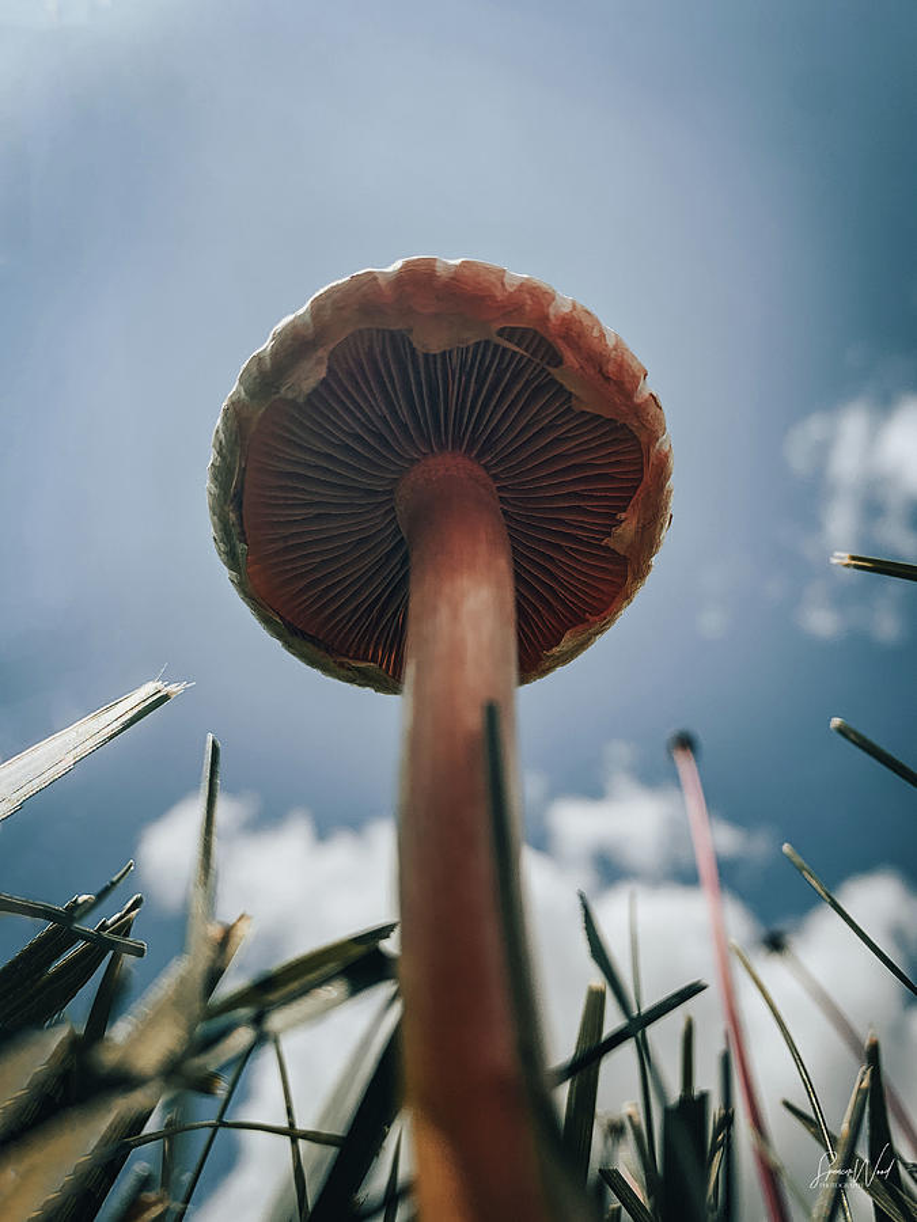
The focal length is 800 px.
the surface at 438,824 depth (cm): 8.4
far object the surface at 465,713 vs the surface at 154,1025: surface at 465,713
the green grass blade at 641,1038 depth estimate (cm): 6.4
the dry grass blade at 204,857 z distance from camera (cm): 5.6
straight-line distance the green grass blade at 641,1038 to the surface at 155,1040 (cm): 3.8
distance from the surface at 438,824 to the dry grass blade at 204,857 (cm): 3.2
camera depth of the surface at 155,1040 (cm): 4.7
distance from the surface at 465,713 to the surface at 154,1025 (cm): 5.2
